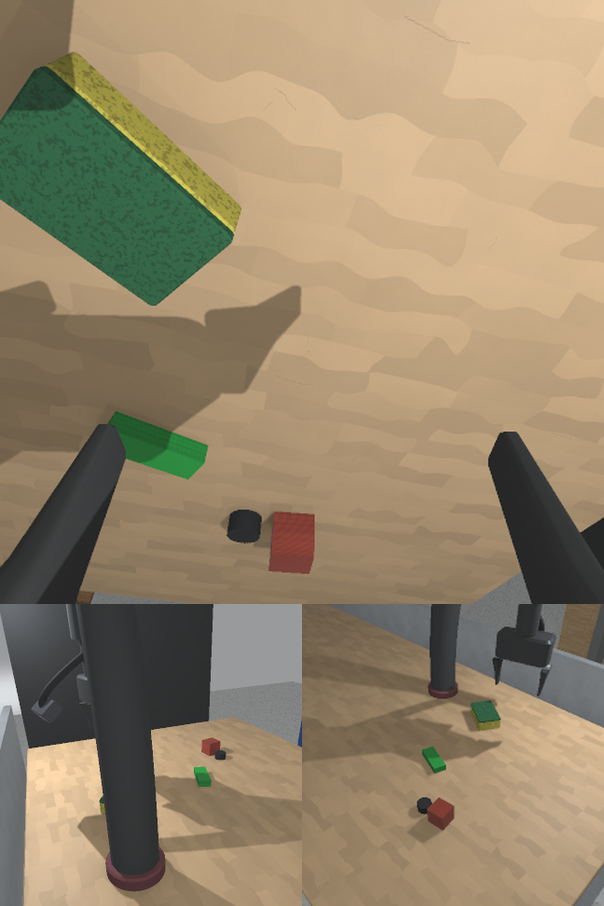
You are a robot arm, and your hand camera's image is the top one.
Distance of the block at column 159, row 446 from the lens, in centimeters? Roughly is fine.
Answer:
31 centimeters.
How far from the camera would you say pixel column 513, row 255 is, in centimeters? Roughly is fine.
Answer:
22 centimeters.
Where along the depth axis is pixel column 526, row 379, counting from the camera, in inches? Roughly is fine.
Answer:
11 inches.
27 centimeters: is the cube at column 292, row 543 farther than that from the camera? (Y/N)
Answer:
Y.
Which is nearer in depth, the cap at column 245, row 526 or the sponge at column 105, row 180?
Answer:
The sponge.
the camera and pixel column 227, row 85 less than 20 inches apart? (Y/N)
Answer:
Y.
